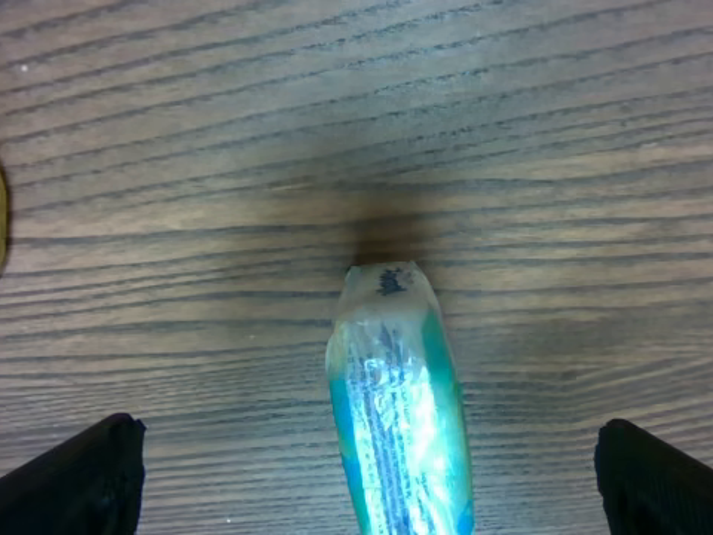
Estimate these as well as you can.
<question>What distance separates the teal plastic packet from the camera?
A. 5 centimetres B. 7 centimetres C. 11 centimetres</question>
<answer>C.</answer>
